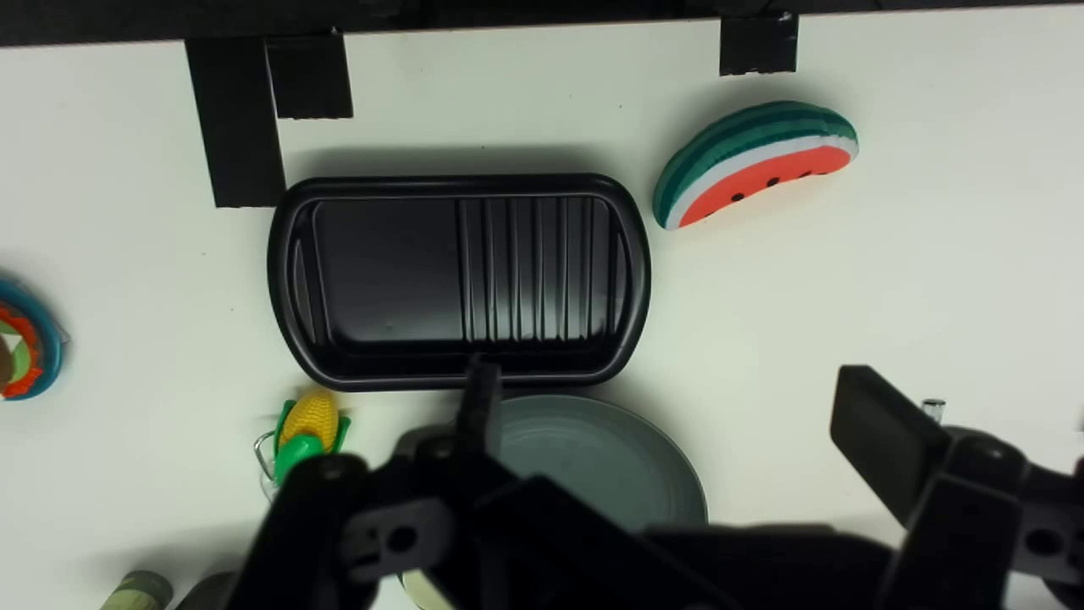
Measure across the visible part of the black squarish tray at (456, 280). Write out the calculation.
Real size ≈ 25.8 cm
Edges: (268, 286), (650, 279)
Size in pixels = sqrt((650 - 268)^2 + (286 - 279)^2) = 382 px
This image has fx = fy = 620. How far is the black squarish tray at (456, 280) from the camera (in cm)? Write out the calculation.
Depth = focal length * real size / size in pixels = 620 * 25.8 / 382 = 41.9 cm
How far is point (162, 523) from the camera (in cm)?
51.7
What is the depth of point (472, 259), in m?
0.440
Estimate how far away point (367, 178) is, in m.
0.407
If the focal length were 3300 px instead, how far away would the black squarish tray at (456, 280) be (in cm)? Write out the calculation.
Depth = focal length * real size / size in pixels = 3300 * 25.8 / 382 = 222.9 cm
